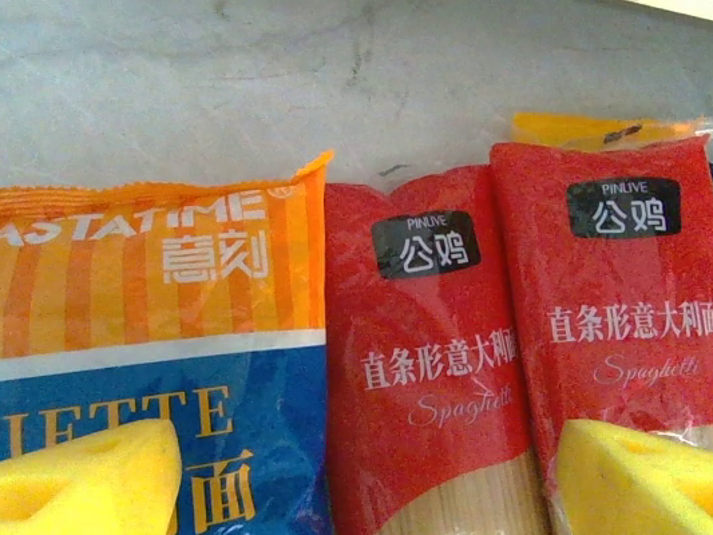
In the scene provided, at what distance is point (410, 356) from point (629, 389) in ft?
0.236

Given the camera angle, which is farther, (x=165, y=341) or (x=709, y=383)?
(x=709, y=383)

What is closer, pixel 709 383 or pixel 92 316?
pixel 92 316

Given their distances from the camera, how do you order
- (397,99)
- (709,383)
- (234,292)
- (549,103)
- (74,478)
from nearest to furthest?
(74,478), (234,292), (709,383), (397,99), (549,103)

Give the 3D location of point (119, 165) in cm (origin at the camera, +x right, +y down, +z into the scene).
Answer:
(-8.3, -3.6, 18.4)

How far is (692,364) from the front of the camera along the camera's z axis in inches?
6.87

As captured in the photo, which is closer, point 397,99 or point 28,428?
point 28,428

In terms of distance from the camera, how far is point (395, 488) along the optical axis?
16.8cm

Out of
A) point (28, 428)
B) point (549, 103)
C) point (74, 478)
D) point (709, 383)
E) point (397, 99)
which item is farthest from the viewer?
point (549, 103)

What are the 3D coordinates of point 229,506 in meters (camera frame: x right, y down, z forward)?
(-0.029, 0.055, 0.123)

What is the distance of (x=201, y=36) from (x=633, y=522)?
204 mm

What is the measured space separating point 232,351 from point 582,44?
233 millimetres

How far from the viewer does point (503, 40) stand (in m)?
0.243

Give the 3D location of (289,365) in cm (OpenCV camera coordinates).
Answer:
(-1.8, 2.6, 14.0)

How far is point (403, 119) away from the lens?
22.0 cm

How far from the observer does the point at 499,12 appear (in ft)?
0.803

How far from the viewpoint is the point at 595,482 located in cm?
8.0

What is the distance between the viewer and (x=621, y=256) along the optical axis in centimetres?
17.6

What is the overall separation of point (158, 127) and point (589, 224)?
0.157 m

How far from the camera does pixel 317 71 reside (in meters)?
0.212

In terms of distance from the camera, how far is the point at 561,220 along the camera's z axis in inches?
7.10

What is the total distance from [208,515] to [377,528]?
68mm

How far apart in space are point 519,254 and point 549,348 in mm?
33
